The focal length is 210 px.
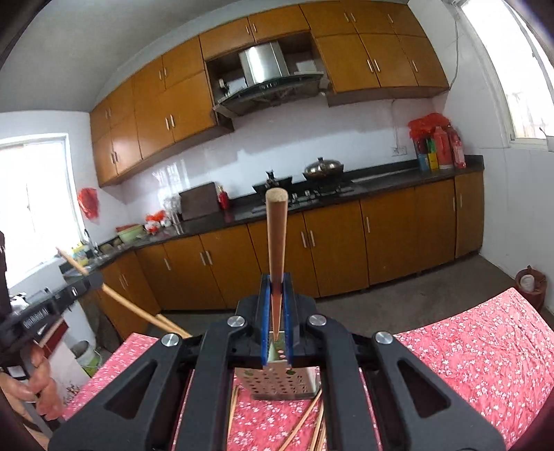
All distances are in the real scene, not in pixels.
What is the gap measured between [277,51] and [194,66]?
69.9 centimetres

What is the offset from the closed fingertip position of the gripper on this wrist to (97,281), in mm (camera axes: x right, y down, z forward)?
(-172, 17, 15)

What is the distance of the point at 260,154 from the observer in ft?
6.035

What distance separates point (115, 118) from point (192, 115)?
1020 mm

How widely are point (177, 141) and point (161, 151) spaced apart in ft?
0.761

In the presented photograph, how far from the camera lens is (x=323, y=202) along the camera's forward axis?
4.338 ft

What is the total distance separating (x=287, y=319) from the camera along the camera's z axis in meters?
0.081

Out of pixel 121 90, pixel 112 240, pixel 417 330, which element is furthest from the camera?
pixel 112 240

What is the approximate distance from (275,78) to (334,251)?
125.7 cm

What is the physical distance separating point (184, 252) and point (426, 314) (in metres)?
1.791

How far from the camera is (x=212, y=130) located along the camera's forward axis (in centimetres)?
154.0

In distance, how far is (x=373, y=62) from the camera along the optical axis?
1.153 metres

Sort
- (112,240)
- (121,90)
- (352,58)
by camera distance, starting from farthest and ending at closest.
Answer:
(112,240), (121,90), (352,58)

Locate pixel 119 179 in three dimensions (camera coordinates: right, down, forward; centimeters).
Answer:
(-176.1, -51.9, 188.6)

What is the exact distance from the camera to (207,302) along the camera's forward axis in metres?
1.667

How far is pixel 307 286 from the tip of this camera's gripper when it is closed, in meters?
1.451

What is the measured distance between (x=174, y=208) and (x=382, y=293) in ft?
6.624

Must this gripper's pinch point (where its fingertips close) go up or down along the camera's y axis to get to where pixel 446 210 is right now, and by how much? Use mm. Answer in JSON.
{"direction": "up", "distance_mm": 146}

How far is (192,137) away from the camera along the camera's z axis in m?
1.566

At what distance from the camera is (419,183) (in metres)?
1.187

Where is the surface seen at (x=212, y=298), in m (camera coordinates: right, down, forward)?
(-0.533, 0.604, 1.645)

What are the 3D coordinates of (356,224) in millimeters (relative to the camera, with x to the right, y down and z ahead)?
(523, -3, 1330)

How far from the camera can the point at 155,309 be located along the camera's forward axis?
1.715m

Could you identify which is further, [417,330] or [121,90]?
[121,90]

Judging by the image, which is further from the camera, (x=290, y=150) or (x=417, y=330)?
(x=290, y=150)

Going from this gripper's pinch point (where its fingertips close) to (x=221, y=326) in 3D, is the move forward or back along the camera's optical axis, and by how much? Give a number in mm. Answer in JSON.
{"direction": "back", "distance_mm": 56}

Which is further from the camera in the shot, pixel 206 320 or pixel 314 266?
pixel 206 320
